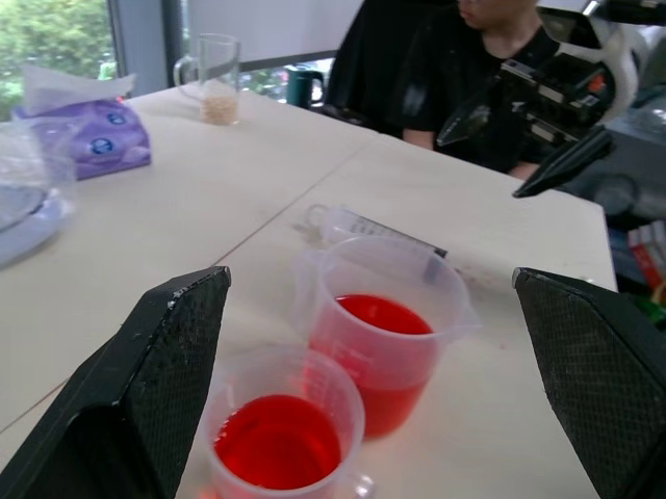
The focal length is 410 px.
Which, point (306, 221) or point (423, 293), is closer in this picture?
point (423, 293)

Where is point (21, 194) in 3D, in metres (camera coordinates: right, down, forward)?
(-0.263, -0.048, 0.337)

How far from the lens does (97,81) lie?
1.515 ft

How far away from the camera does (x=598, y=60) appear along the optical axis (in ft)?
0.88

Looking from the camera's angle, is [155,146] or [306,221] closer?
[306,221]

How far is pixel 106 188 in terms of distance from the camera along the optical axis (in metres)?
0.45

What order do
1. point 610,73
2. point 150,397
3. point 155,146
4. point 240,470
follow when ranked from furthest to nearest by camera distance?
point 155,146 → point 610,73 → point 240,470 → point 150,397

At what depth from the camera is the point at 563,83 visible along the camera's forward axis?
0.873 feet

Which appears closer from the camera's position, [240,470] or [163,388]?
[163,388]

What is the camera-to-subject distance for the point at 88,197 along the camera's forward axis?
1.408 feet

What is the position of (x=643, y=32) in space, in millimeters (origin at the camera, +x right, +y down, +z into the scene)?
(197, -141, 260)

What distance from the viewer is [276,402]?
0.750 ft

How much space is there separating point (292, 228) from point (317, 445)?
263mm

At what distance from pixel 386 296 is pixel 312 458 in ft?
0.42

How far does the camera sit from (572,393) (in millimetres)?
77

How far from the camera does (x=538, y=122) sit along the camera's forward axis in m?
0.29

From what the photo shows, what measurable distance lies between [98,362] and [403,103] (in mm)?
1032

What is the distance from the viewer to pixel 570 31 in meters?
0.27

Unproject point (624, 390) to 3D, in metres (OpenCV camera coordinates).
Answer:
(0.045, 0.022, 0.063)

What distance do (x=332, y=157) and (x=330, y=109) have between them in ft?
1.81

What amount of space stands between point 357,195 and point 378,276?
245mm

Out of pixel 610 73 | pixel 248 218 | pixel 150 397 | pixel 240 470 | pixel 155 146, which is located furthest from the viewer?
pixel 155 146

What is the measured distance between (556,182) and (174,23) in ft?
3.48
